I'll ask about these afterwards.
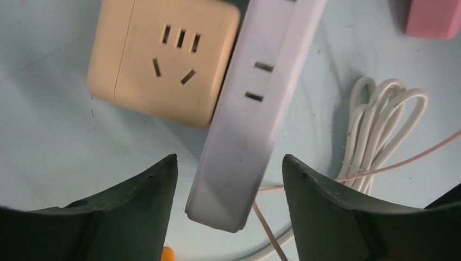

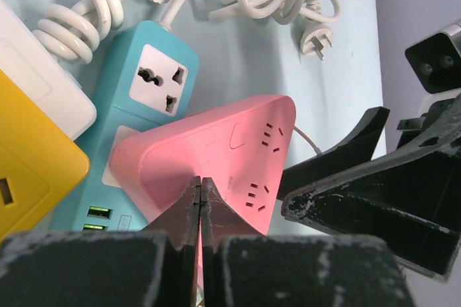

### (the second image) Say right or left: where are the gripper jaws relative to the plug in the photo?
left

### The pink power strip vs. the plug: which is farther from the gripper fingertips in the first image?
pink power strip

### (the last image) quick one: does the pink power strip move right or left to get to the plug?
right

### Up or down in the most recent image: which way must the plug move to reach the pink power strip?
down

